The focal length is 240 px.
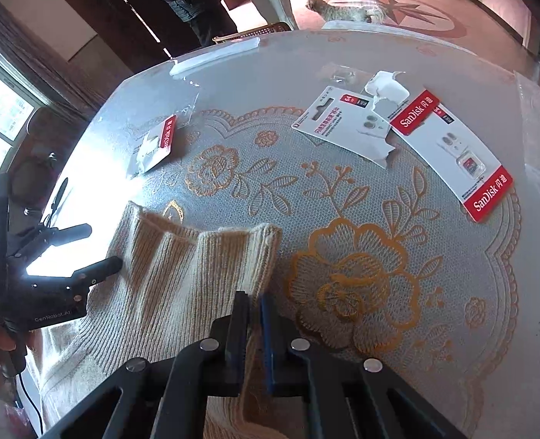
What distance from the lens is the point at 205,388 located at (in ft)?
0.19

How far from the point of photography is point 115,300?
7.41 inches

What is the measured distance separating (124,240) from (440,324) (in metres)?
0.27

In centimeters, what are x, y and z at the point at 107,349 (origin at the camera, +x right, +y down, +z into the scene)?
(-15.9, 12.5, 16.9)

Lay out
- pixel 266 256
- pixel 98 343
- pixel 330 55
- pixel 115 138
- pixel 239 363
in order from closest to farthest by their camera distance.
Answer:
1. pixel 239 363
2. pixel 266 256
3. pixel 98 343
4. pixel 330 55
5. pixel 115 138

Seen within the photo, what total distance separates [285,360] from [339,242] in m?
0.10

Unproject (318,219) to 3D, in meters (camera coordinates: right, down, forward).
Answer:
(0.034, 0.000, 0.166)

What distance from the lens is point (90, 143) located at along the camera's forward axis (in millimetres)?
376

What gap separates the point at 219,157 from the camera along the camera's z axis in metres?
0.22

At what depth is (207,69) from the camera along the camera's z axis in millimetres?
314

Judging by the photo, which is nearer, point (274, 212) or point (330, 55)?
point (274, 212)

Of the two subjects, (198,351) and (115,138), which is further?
(115,138)

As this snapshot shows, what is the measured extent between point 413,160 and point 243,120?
0.546 ft

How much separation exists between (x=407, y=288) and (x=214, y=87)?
311mm

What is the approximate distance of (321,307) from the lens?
141 millimetres

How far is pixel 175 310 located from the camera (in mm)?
166

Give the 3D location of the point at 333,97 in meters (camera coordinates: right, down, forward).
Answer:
(0.064, -0.120, 0.208)

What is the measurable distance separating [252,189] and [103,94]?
2609mm

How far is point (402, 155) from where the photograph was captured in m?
0.16

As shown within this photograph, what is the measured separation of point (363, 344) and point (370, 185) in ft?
0.36

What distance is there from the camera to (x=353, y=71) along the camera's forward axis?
0.22 m

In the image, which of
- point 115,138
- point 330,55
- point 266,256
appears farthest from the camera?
point 115,138

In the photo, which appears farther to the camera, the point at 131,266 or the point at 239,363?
the point at 131,266
